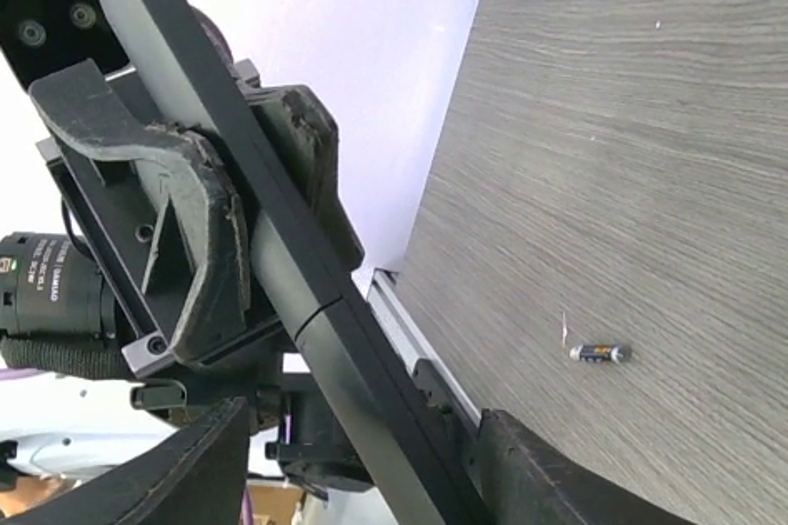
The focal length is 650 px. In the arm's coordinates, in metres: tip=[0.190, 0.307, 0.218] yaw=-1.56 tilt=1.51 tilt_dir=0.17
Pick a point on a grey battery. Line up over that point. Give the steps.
Grey battery: pixel (583, 352)
Spot straight below the gripper: right of the picture
Offset right in the picture ≈ -0.141 m
Offset up in the picture ≈ 0.127 m
Picture right, in the arm's axes = (cos(yaw), sin(yaw)) = (cos(-1.56), sin(-1.56)) = (0.011, -1.000)
Picture up, in the arm's axes = (-sin(yaw), cos(yaw)) = (1.000, 0.011)
Move = offset right × picture right + offset up × picture up = -0.141 × (0.011, -1.000) + 0.127 × (1.000, 0.011) = (0.125, 0.142) m
Goal = tip + move = (0.190, 0.307) + (0.125, 0.142) = (0.315, 0.449) m
Length of the move = √(0.125² + 0.142²) = 0.189 m
Lined up before the move (within 0.02 m)? 0.189 ≥ 0.02, so no
